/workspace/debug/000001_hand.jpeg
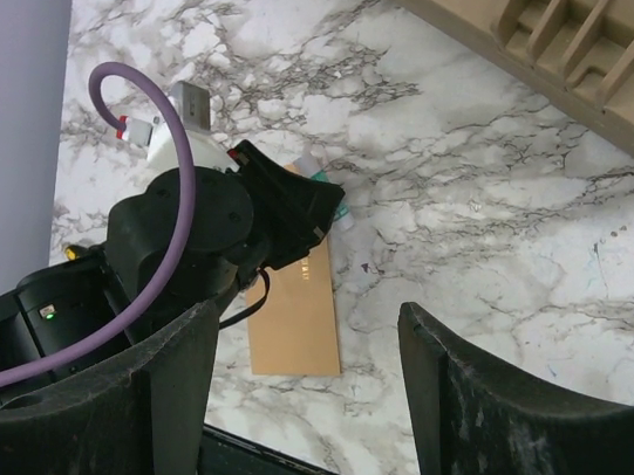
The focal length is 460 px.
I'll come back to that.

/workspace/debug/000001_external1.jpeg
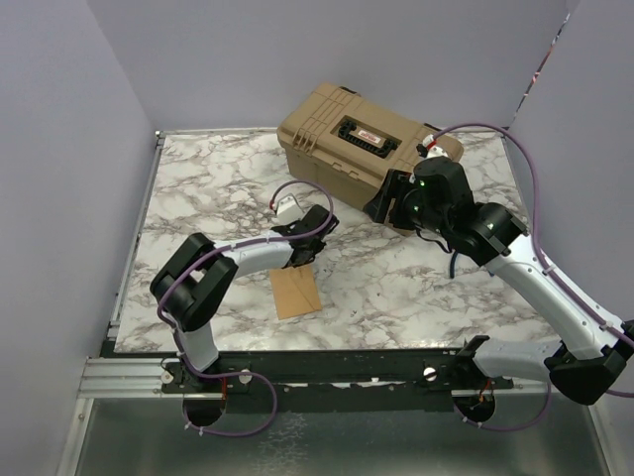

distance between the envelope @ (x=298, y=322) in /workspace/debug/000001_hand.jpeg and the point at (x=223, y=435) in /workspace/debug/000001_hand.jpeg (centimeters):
17.2
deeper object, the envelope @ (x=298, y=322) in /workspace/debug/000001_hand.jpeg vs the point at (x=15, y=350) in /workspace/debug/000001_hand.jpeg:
envelope @ (x=298, y=322) in /workspace/debug/000001_hand.jpeg
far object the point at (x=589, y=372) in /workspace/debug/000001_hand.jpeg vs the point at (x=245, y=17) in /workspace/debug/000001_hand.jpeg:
point at (x=245, y=17) in /workspace/debug/000001_hand.jpeg
